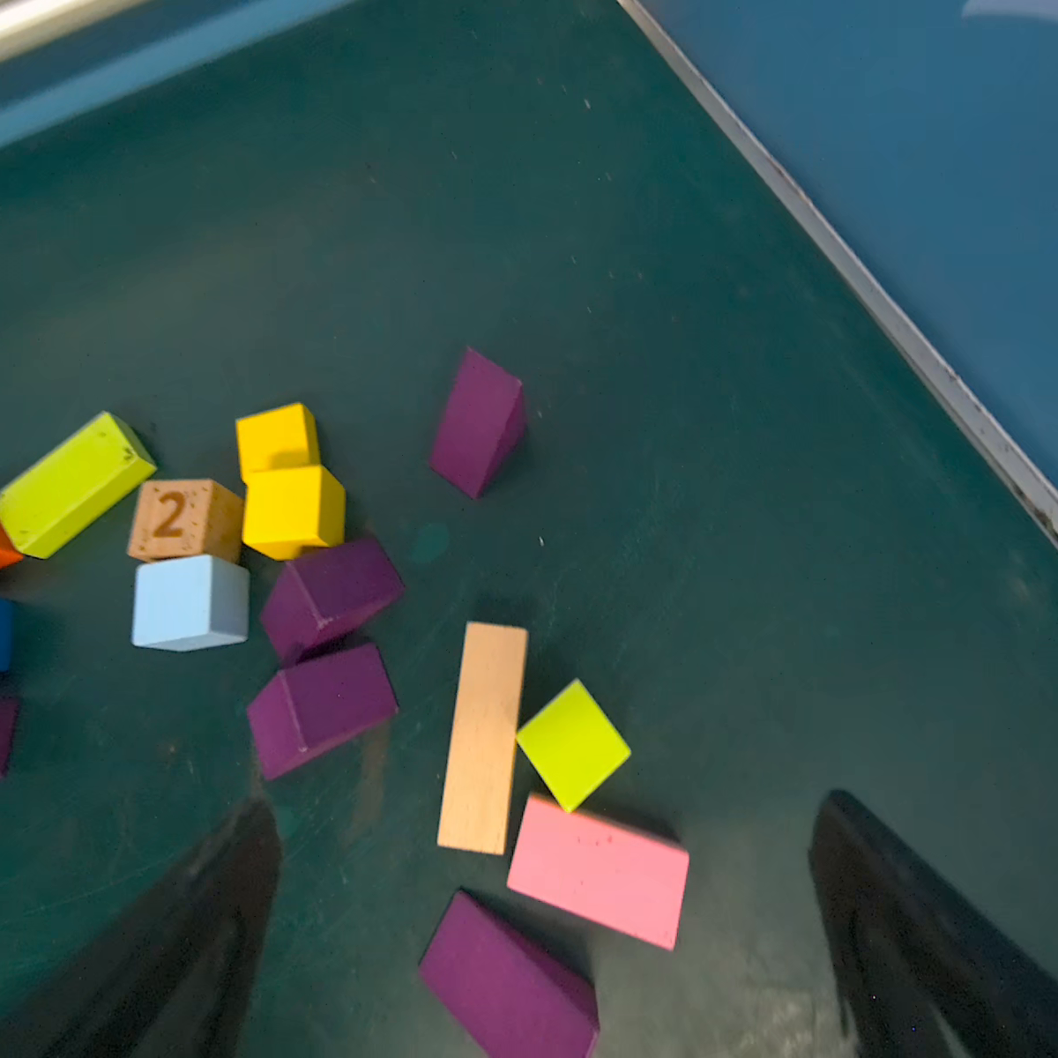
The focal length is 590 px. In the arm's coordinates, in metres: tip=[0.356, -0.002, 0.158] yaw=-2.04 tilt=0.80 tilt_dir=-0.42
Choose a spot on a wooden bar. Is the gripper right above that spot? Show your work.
Wooden bar: pixel (480, 738)
Going straight down, the gripper lands at: (548, 780)
Gap right in the picture ≈ -0.025 m
Gap up in the picture ≈ 0.012 m
Picture right, in the arm's axes = (cos(yaw), sin(yaw)) = (cos(-2.04), sin(-2.04)) = (-0.452, -0.892)
Picture up, in the arm's axes = (-sin(yaw), cos(yaw)) = (0.892, -0.452)
Move = gap right * picture right + gap up * picture up = -0.025 * (-0.452, -0.892) + 0.012 * (0.892, -0.452) = (0.022, 0.017) m
Target = tip + move = (0.356, -0.002) + (0.022, 0.017) = (0.378, 0.015) m
Length of the move = sqrt(0.022^2 + 0.017^2) = 0.028 m
Lined up (within 0.02 m)? 0.028 >= 0.02, so no
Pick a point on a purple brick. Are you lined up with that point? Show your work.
Purple brick: pixel (510, 979)
Going straight down, the gripper lands at: (548, 780)
Gap right in the picture ≈ -0.013 m
Gap up in the picture ≈ -0.059 m
Picture right, in the arm's axes = (cos(yaw), sin(yaw)) = (cos(-2.04), sin(-2.04)) = (-0.452, -0.892)
Picture up, in the arm's axes = (-sin(yaw), cos(yaw)) = (0.892, -0.452)
Move = gap right * picture right + gap up * picture up = -0.013 * (-0.452, -0.892) + (-0.059) * (0.892, -0.452) = (-0.047, 0.038) m
Target = tip + move = (0.356, -0.002) + (-0.047, 0.038) = (0.309, 0.036) m
Length of the move = sqrt((-0.047)^2 + 0.038^2) = 0.060 m
Lined up (within 0.02 m)? 0.060 >= 0.02, so no
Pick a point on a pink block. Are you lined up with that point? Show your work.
Pink block: pixel (597, 871)
Going straight down, the gripper lands at: (548, 780)
Gap right in the picture ≈ 0.018 m
Gap up in the picture ≈ -0.029 m
Picture right, in the arm's axes = (cos(yaw), sin(yaw)) = (cos(-2.04), sin(-2.04)) = (-0.452, -0.892)
Picture up, in the arm's axes = (-sin(yaw), cos(yaw)) = (0.892, -0.452)
Move = gap right * picture right + gap up * picture up = 0.018 * (-0.452, -0.892) + (-0.029) * (0.892, -0.452) = (-0.034, -0.003) m
Target = tip + move = (0.356, -0.002) + (-0.034, -0.003) = (0.322, -0.005) m
Length of the move = sqrt((-0.034)^2 + (-0.003)^2) = 0.034 m
Lined up (within 0.02 m)? 0.034 >= 0.02, so no
